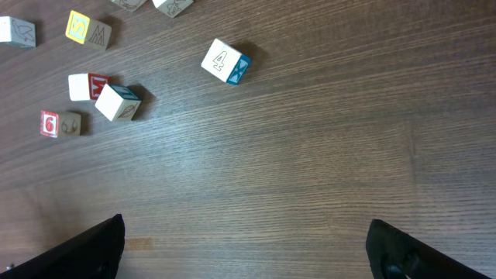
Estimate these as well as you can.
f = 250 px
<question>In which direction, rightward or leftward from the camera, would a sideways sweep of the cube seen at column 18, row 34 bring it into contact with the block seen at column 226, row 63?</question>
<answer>rightward</answer>
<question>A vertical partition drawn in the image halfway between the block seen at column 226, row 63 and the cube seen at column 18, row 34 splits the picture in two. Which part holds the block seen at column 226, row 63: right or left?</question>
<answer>right</answer>
